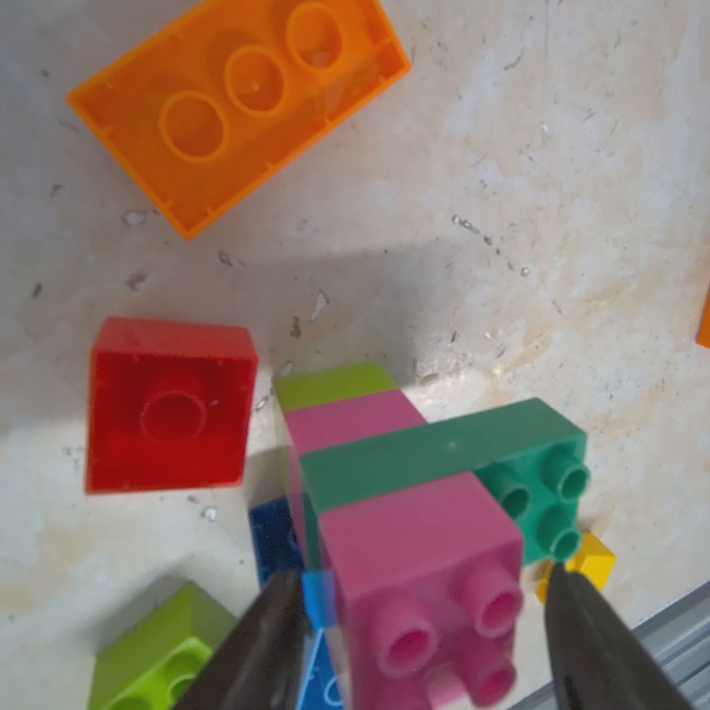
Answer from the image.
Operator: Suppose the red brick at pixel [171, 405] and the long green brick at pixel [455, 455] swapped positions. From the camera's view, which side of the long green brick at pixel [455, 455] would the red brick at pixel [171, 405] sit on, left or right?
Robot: right
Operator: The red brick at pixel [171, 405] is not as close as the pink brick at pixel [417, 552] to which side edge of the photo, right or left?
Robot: right
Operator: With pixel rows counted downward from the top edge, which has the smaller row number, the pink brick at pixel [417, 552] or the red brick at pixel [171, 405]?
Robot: the red brick
